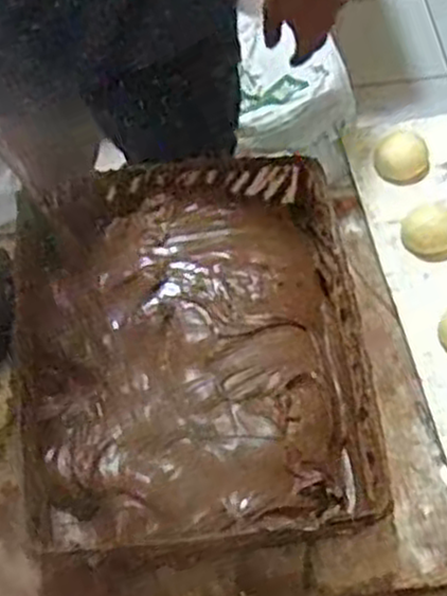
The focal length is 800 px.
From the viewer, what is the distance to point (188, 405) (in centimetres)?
67.0

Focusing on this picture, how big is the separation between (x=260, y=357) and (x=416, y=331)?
0.158 meters

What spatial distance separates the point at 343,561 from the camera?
0.634 m

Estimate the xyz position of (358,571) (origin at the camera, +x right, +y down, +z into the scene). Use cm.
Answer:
(11.0, 22.3, 63.0)

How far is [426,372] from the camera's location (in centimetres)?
72.0

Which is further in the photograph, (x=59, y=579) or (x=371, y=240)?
(x=371, y=240)

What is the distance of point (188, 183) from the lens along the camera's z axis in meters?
0.788

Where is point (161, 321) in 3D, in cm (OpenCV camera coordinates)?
(-5.5, 2.3, 71.2)

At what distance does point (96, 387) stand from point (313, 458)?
0.645 ft

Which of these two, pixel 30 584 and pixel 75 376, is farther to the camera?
pixel 75 376

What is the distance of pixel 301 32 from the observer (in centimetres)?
102.8

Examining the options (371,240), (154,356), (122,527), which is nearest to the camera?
(122,527)

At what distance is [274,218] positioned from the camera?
785 mm

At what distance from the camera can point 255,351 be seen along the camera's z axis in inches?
27.24

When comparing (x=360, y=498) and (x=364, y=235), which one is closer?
(x=360, y=498)

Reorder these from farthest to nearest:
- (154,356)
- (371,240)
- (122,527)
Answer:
1. (371,240)
2. (154,356)
3. (122,527)

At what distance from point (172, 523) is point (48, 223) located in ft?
1.039

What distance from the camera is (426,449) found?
2.241 ft

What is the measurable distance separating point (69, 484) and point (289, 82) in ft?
3.928

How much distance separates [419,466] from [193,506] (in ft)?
0.657

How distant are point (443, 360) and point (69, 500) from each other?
0.353 m

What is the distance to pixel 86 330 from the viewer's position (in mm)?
732

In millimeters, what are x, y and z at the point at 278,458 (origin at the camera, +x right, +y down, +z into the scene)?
(44, 131, 640)
